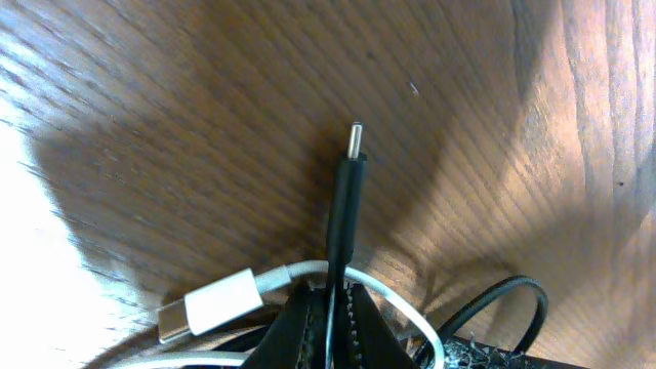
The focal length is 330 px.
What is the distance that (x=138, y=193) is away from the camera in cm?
6.6

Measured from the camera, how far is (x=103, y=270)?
0.07 metres

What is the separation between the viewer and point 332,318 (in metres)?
0.08

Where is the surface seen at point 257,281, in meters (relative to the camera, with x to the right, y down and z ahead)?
(-0.018, 0.024, 0.084)

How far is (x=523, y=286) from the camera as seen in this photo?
6.05 inches

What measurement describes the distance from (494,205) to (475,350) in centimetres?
5.2

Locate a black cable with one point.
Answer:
(345, 209)

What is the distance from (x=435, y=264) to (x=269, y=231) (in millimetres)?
65

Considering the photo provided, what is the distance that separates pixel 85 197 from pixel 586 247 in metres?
0.20

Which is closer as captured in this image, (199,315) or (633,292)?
(199,315)

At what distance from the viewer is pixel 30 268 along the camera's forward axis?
0.210 ft

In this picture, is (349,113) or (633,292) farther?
(633,292)

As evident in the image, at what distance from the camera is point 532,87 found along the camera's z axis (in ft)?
0.32

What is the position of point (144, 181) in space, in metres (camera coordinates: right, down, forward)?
(-0.037, -0.001, 0.065)

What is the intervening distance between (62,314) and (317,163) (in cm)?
6.4

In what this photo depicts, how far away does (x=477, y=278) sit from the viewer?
5.27 inches

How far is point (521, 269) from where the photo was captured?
0.15 metres
